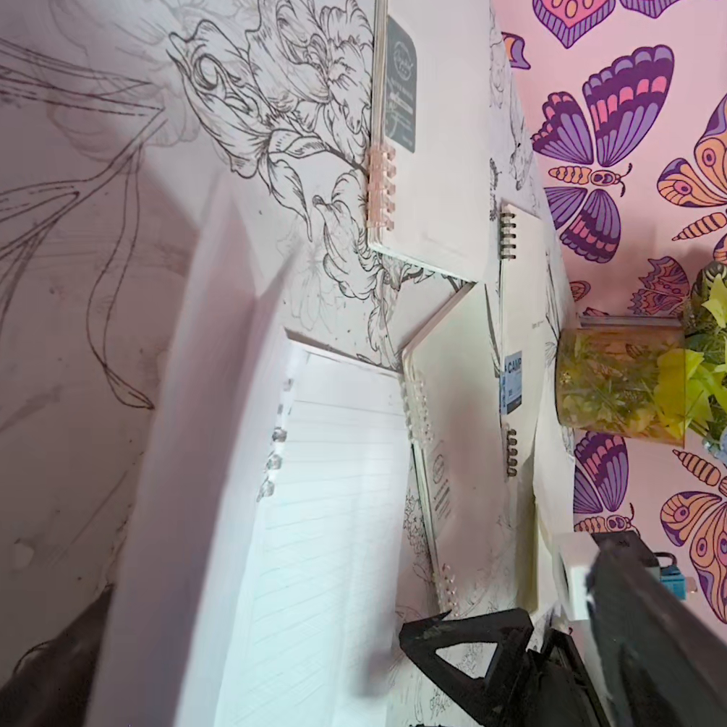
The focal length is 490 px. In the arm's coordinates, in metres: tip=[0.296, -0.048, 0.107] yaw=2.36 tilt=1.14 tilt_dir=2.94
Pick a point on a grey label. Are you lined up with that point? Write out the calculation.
Grey label: at (402, 90)
Where the gripper would land if it went straight down: (101, 492)
Gap right in the image ≈ 0.164 m
Gap up in the image ≈ 0.174 m
Image right, in the arm's axes = (cos(yaw), sin(yaw)) = (cos(2.36), sin(2.36)) = (-0.710, 0.704)
Image up, in the arm's axes = (-sin(yaw), cos(yaw)) = (-0.704, -0.710)
Move = gap right × image right + gap up × image up = 0.164 × (-0.710, 0.704) + 0.174 × (-0.704, -0.710) = (-0.239, -0.008) m
Target = tip + move = (0.296, -0.048) + (-0.239, -0.008) = (0.057, -0.056) m
Distance to move = √((-0.239)² + (-0.008)²) = 0.239 m
Lined up (within 0.02 m)? 0.239 ≥ 0.02, so no
